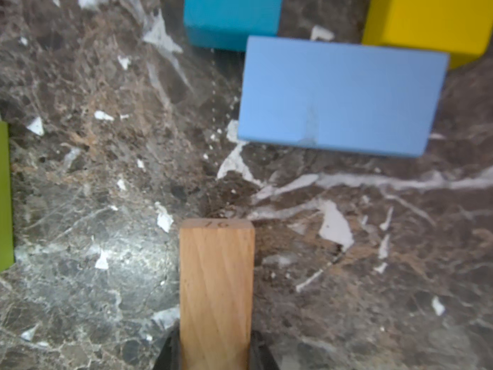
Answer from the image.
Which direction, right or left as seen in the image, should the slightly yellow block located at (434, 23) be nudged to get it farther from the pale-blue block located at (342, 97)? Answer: right
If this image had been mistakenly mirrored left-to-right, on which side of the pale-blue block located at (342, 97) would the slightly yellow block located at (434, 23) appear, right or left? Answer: left
